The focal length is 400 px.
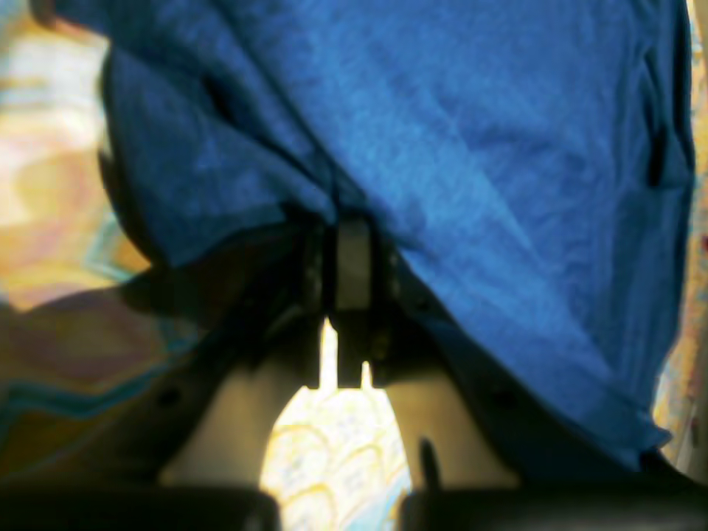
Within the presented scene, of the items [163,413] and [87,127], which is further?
[87,127]

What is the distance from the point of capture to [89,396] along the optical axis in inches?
3.98

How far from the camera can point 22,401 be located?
0.302ft

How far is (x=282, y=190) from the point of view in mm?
113

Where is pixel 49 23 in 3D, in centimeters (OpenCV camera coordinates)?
(-6.9, -5.5, 8.9)

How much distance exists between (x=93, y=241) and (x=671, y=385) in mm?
749

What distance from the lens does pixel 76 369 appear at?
0.324 feet

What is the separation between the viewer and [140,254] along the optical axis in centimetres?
10.6

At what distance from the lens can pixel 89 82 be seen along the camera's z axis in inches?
3.73

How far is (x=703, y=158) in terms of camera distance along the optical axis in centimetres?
56.6

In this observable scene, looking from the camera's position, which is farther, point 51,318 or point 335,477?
point 335,477

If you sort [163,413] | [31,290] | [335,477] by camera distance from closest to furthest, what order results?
[163,413] < [31,290] < [335,477]

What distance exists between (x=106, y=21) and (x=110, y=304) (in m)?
0.069

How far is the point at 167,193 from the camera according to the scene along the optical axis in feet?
0.331

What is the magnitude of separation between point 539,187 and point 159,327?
0.219m

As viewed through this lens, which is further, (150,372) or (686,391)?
(686,391)

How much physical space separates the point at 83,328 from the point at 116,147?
0.046m

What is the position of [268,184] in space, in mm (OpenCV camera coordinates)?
(-24, -23, 112)

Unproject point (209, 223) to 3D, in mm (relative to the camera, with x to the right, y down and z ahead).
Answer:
(-39, -11, 107)

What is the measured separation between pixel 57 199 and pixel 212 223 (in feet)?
0.116

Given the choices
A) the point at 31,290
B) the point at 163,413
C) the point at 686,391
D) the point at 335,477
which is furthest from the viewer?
the point at 686,391

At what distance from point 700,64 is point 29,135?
2.285 feet

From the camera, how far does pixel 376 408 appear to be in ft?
0.565
